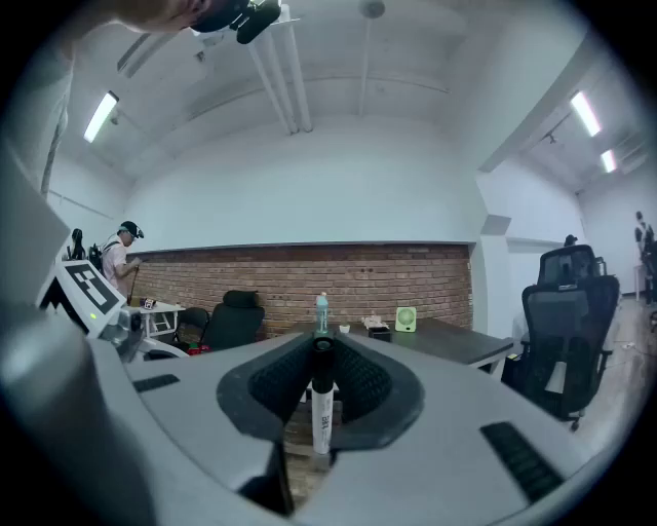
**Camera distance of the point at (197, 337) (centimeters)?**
129.0 cm

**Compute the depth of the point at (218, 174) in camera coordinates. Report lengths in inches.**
56.0 in

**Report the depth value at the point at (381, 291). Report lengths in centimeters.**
130.5 cm

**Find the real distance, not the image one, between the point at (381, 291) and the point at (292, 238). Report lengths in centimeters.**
89.2 cm

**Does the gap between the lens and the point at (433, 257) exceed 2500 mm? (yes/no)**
no

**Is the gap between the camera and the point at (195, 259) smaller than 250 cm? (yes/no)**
yes

